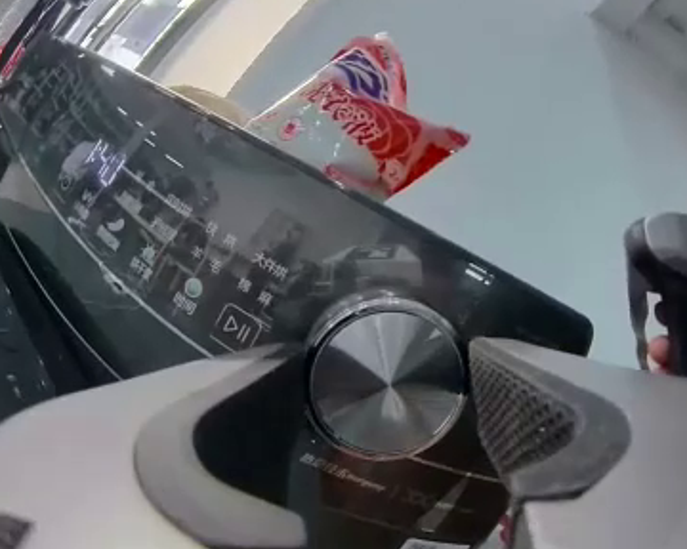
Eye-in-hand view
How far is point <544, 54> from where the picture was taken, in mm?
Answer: 756 millimetres
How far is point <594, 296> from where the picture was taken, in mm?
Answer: 793 millimetres
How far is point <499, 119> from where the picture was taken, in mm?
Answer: 806 millimetres
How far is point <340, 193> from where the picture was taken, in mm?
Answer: 126 millimetres
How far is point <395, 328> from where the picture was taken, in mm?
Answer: 111 millimetres
